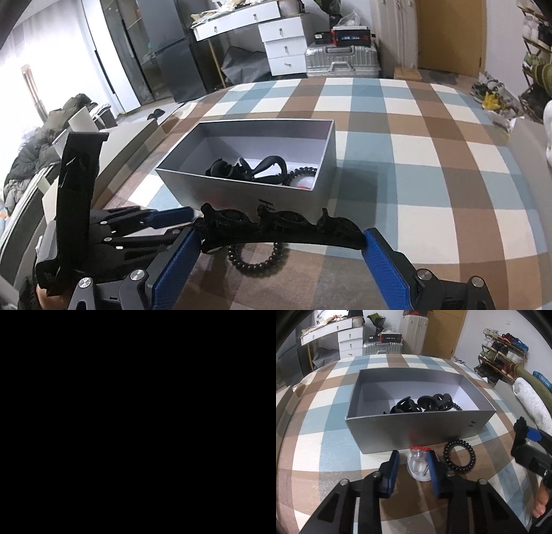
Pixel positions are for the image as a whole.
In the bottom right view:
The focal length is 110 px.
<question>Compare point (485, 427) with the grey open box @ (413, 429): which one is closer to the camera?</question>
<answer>The grey open box @ (413, 429).</answer>
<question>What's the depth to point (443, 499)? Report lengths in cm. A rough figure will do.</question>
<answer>10 cm.</answer>
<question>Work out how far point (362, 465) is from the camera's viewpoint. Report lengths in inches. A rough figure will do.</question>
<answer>4 in.</answer>
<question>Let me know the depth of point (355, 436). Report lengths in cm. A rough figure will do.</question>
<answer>9 cm.</answer>
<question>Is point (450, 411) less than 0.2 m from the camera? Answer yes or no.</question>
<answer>Yes.</answer>
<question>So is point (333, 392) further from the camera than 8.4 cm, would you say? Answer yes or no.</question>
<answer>Yes.</answer>
